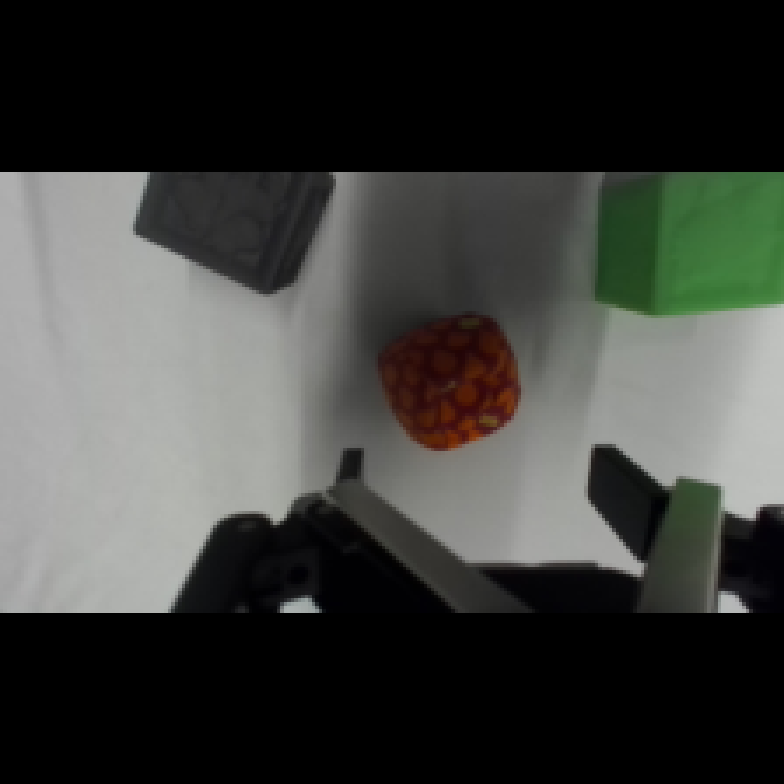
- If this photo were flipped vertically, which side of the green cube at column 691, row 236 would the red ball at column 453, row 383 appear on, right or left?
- left
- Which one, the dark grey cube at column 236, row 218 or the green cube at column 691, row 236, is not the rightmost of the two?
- the dark grey cube
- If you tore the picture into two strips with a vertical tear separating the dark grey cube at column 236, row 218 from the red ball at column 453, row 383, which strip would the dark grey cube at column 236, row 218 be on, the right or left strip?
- left
